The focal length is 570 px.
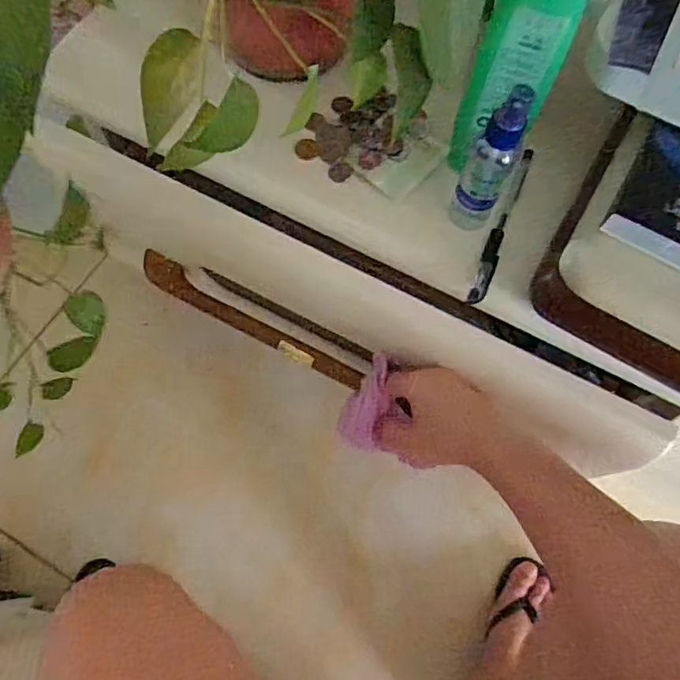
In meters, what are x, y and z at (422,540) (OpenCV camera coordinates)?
(0.110, 0.267, 0.759)

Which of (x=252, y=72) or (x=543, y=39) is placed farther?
(x=252, y=72)

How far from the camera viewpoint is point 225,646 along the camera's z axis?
417 mm

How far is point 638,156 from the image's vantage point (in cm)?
37.2

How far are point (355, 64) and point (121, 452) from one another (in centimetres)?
62.9

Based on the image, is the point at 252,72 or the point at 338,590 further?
the point at 338,590

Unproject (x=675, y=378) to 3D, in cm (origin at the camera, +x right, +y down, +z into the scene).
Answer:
(22.9, 2.6, 38.9)

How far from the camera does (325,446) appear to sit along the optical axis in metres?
0.817

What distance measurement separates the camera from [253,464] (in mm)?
830

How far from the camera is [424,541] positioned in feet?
2.486

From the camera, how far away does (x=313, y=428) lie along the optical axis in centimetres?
82.5

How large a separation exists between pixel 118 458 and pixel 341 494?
1.042 feet

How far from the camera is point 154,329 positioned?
0.845m

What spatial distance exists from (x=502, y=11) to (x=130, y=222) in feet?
2.077

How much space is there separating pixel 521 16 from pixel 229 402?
2.116 ft

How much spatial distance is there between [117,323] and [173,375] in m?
0.110

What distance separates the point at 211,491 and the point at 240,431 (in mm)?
95

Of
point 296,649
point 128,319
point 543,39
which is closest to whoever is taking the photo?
point 543,39

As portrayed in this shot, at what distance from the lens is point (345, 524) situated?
0.792 metres

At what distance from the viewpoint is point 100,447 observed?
79.7 cm

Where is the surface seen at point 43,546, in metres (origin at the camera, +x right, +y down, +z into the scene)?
(-0.383, 0.266, 0.736)

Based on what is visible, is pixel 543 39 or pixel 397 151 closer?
pixel 543 39

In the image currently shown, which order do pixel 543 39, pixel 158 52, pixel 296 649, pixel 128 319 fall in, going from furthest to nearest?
pixel 128 319 → pixel 296 649 → pixel 158 52 → pixel 543 39
